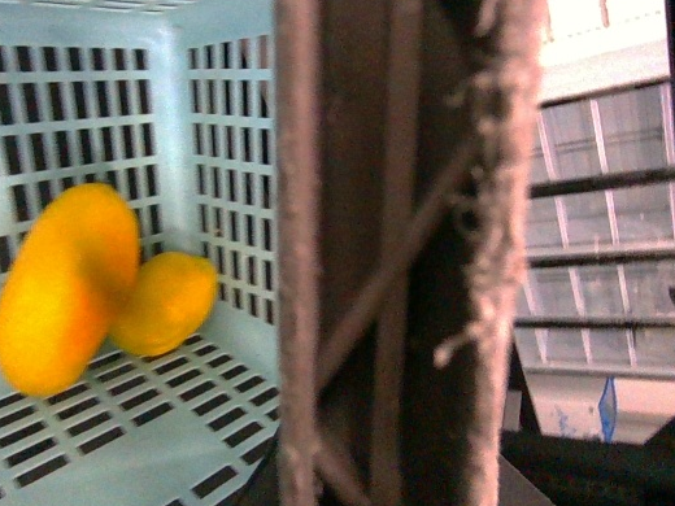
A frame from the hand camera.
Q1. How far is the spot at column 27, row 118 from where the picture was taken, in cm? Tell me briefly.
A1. Roughly 27.4 centimetres from the viewpoint.

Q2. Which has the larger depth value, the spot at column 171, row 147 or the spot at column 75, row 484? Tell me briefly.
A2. The spot at column 171, row 147 is more distant.

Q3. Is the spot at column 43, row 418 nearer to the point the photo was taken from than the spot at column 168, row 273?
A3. yes

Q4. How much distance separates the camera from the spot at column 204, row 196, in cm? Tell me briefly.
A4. About 33.5 centimetres.

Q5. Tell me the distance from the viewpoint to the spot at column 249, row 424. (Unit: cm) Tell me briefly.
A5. Estimated at 29.0 centimetres.

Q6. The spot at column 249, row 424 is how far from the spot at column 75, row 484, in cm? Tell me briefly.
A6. They're about 9.1 centimetres apart.

